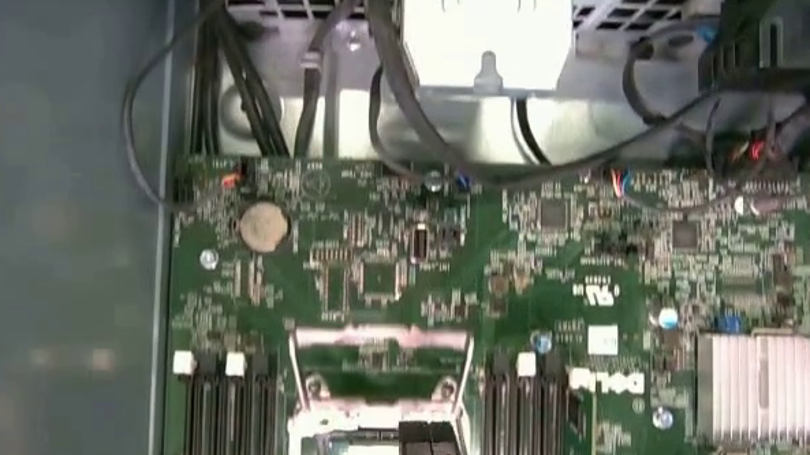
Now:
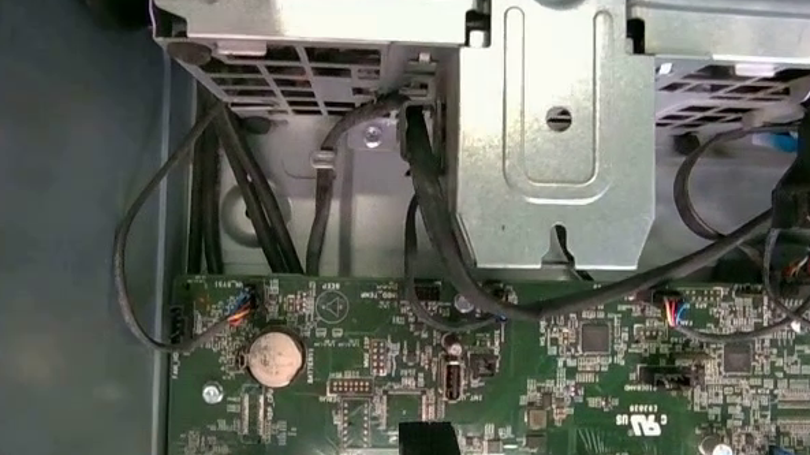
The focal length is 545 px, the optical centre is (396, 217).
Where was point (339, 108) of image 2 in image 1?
[322, 7]
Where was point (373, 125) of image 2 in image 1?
[354, 28]
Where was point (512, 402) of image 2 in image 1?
[477, 271]
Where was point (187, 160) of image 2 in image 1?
[190, 57]
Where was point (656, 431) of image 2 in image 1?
[609, 301]
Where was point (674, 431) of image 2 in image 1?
[626, 301]
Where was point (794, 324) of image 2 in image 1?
[736, 204]
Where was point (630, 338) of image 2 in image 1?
[585, 216]
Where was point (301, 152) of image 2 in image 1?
[291, 56]
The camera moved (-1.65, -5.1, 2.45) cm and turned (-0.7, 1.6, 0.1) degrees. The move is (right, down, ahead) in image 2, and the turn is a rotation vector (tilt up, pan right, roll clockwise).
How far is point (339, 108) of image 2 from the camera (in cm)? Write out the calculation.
Same point in image 1: (322, 7)
Lens distortion: small
Without the rotation = (322, 7) rotated by (0.7, -1.6, -0.1) degrees = (306, -1)
Parallax in y = -1 - 108 = -109 px
Pixels from centre = -1 - 217 = -218 px
Depth = (focal length × move down - pixels from centre × move ahead) / parallax = (545 × (-5.1) - (-218) × 2.45) / (-109) = (-2779.5 - (-534.1)) / (-109) = -2245.4 / (-109) = 20.6 cm
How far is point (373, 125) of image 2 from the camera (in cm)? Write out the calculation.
Same point in image 1: (354, 28)
Lens distortion: small
Without the rotation = (354, 28) rotated by (0.7, -1.6, -0.1) degrees = (338, 20)
Parallax in y = 20 - 125 = -105 px
Pixels from centre = 20 - 217 = -197 px
Depth = (focal length × move down - pixels from centre × move ahead) / parallax = (545 × (-5.1) - (-197) × 2.45) / (-105) = (-2779.5 - (-482.65)) / (-105) = -2296.85 / (-105) = 21.9 cm
